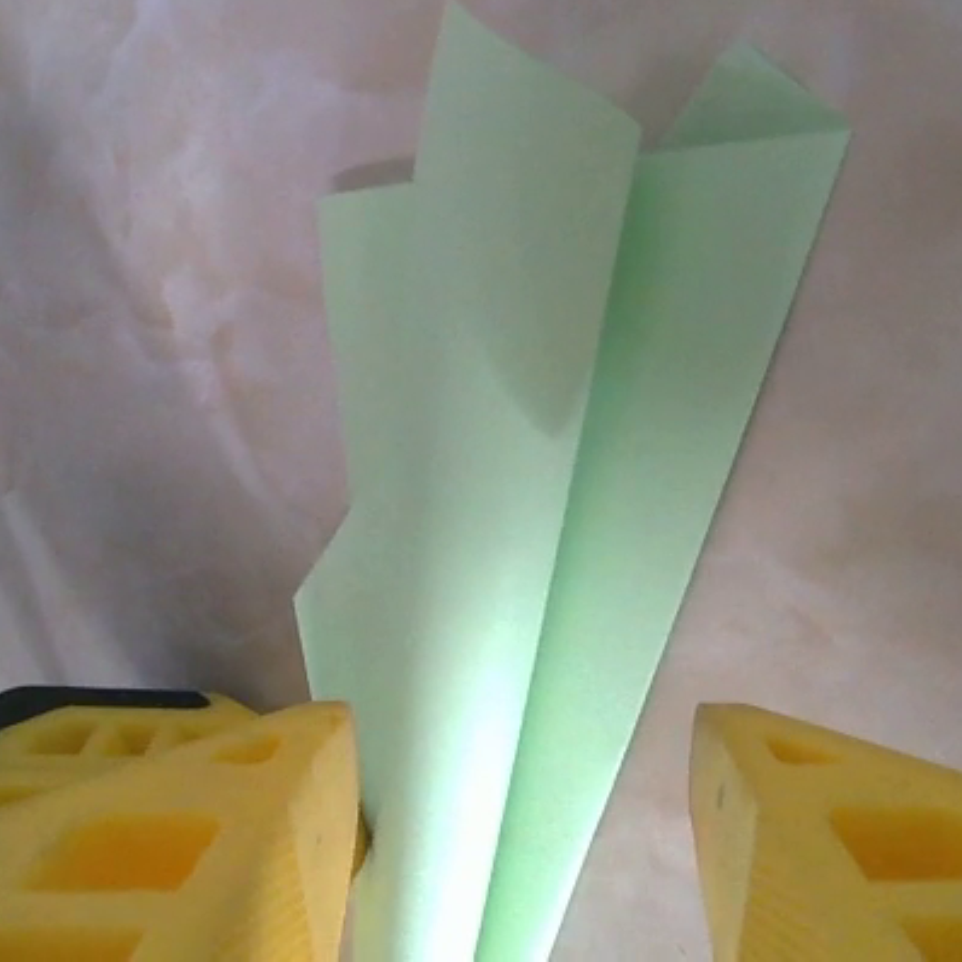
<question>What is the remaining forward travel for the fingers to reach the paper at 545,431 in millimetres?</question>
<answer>To be level with the paper at 545,431, the gripper must still advance 42 millimeters.</answer>
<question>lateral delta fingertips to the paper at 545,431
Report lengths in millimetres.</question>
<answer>Relative to the jaws, the side-to-side position of the paper at 545,431 is 3 millimeters to the right.</answer>
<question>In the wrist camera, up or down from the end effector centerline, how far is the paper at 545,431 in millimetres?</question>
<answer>To line the gripper up with the paper at 545,431 in its own frame, it must move 13 millimeters up.</answer>
